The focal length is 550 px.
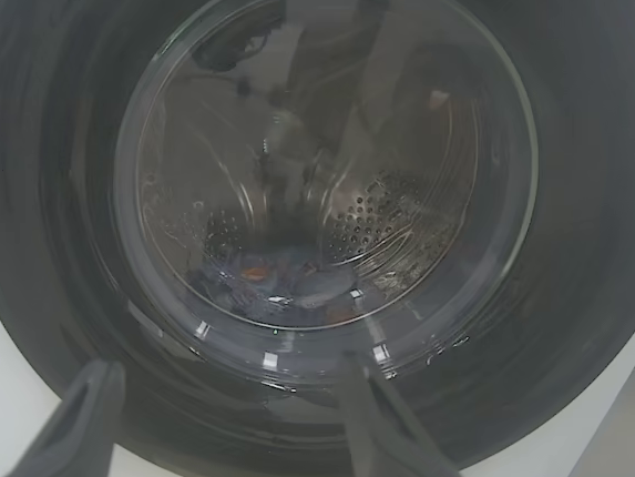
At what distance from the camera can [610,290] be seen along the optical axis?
39.8cm

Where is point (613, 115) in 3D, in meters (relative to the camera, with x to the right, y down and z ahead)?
(0.181, -0.075, 0.360)

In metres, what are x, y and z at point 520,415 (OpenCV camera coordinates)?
(0.154, 0.136, 0.424)

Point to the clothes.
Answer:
(277, 288)

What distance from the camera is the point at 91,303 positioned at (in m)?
0.37

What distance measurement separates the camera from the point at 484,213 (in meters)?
0.42

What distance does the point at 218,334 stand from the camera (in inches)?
16.58

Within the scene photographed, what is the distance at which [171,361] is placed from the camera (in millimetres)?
395

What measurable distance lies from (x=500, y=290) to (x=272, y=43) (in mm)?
242

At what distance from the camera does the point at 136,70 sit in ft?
1.11

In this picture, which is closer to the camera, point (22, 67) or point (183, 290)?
point (22, 67)

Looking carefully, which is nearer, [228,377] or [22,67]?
[22,67]

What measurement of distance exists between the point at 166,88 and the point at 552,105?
0.25m

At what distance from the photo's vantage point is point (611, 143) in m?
0.37

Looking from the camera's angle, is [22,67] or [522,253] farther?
[522,253]

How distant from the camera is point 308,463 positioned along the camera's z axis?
417 millimetres

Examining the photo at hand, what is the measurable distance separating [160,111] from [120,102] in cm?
2.8

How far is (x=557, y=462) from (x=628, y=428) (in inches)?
29.63
